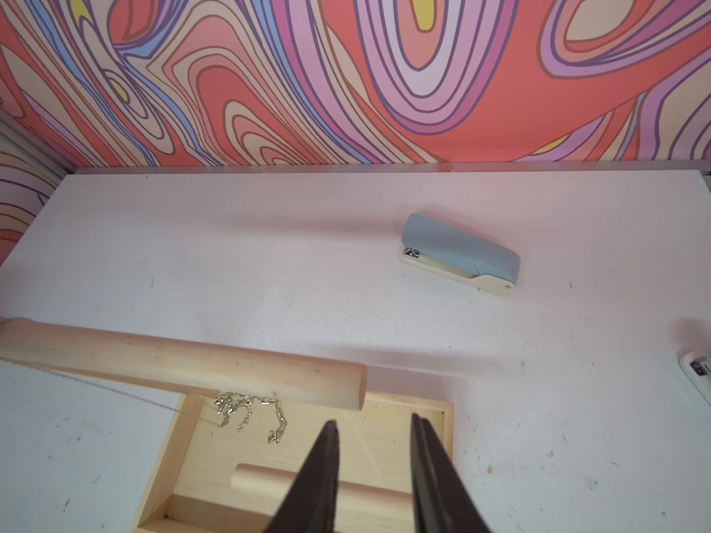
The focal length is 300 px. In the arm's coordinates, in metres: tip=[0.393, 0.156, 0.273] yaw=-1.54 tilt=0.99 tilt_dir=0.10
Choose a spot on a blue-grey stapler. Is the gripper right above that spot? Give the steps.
Blue-grey stapler: pixel (460, 253)
Where the gripper would land: (404, 447)
Offset right in the picture ≈ 0.074 m
Offset up in the picture ≈ 0.187 m
Picture right, in the arm's axes = (cos(yaw), sin(yaw)) = (cos(-1.54), sin(-1.54)) = (0.031, -1.000)
Picture up, in the arm's axes = (-sin(yaw), cos(yaw)) = (1.000, 0.031)
Move = offset right * picture right + offset up * picture up = 0.074 * (0.031, -1.000) + 0.187 * (1.000, 0.031) = (0.189, -0.068) m
Goal = tip + move = (0.393, 0.156) + (0.189, -0.068) = (0.582, 0.088) m
Distance to move = sqrt(0.189^2 + (-0.068)^2) = 0.201 m
Lined up (within 0.02 m)? 0.201 >= 0.02, so no
